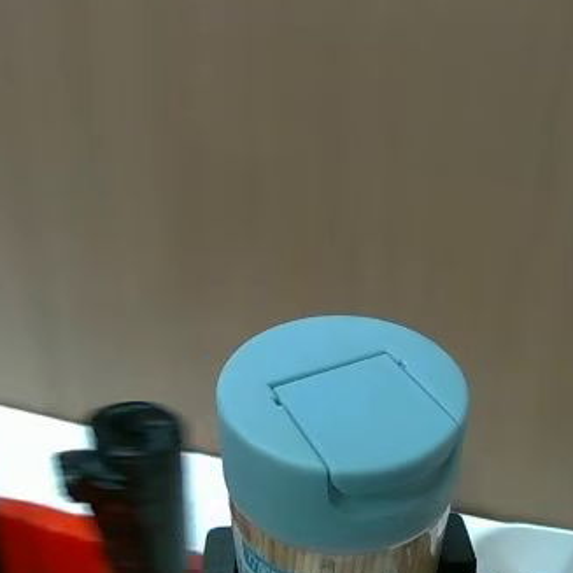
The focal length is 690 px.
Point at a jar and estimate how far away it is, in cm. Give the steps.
Location: (340, 409)
Opposite edges: (232, 507), (449, 495)
Apparent span = sqrt((449 - 232)**2 + (507 - 495)**2) = 217 px
Actual span ~ 3.9 cm
Distance = focal length * actual span / apparent span = 690 * 3.9 / 217 = 12.4 cm
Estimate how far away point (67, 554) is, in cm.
37.0
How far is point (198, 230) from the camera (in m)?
0.463
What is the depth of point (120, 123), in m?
0.447
